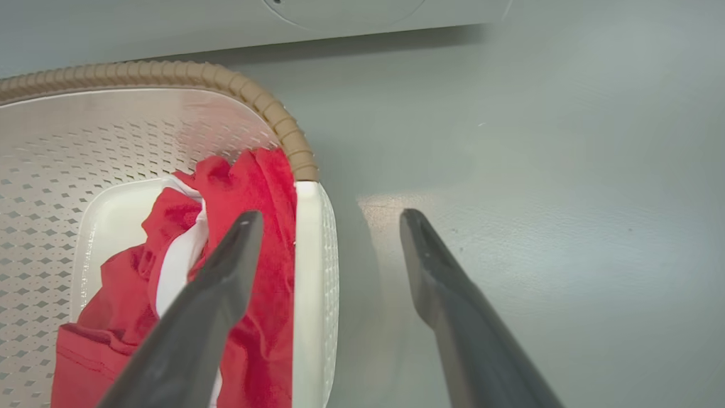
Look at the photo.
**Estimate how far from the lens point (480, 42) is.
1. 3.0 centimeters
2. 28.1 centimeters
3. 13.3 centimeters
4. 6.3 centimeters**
2. 28.1 centimeters

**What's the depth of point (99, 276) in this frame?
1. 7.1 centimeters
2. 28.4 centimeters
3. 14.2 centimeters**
2. 28.4 centimeters

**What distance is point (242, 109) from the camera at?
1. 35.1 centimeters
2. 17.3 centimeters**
2. 17.3 centimeters

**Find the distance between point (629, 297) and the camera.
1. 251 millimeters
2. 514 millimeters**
1. 251 millimeters

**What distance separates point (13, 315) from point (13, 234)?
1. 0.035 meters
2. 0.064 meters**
2. 0.064 meters

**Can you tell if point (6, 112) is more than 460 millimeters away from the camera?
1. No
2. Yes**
1. No

